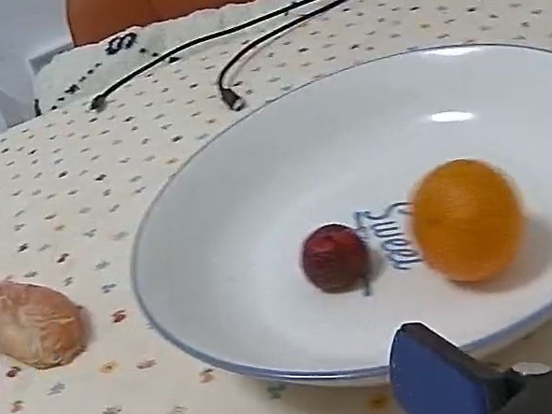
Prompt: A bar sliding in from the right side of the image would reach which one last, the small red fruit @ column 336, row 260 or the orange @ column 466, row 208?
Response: The small red fruit

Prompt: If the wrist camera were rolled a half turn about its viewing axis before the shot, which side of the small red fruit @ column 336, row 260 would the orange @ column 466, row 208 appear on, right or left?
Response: Left

